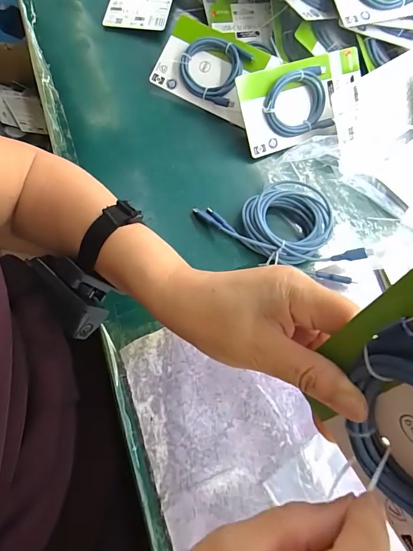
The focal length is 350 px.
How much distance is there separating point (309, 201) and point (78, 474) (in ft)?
1.279

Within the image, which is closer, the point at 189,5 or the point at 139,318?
the point at 139,318

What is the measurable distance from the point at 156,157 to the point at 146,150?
2.0cm

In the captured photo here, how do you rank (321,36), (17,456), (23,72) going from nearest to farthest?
1. (17,456)
2. (321,36)
3. (23,72)

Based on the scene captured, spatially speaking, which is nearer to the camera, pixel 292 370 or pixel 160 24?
pixel 292 370

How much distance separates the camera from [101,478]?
42.7cm

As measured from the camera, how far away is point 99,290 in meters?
0.282

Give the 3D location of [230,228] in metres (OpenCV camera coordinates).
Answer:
(0.024, -0.055, 0.390)

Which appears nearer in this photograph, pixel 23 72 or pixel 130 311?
pixel 130 311

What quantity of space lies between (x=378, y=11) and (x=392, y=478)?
1.608 feet

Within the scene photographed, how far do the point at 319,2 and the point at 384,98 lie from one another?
15.2cm

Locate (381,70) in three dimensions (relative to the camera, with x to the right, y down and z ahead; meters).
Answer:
(0.208, -0.246, 0.405)

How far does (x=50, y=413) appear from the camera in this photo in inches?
13.59

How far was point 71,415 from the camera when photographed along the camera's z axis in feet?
1.150

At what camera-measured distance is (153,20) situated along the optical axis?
1.597 ft

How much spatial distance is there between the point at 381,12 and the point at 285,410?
18.63 inches

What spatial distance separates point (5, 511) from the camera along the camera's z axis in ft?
1.028

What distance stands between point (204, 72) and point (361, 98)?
19.9 centimetres

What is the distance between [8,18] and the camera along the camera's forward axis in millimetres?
964

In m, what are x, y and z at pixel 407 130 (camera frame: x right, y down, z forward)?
(0.261, -0.193, 0.462)

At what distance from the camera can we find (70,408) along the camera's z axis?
351 millimetres

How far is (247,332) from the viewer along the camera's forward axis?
20.3 cm

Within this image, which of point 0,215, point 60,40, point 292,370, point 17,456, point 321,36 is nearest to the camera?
point 292,370
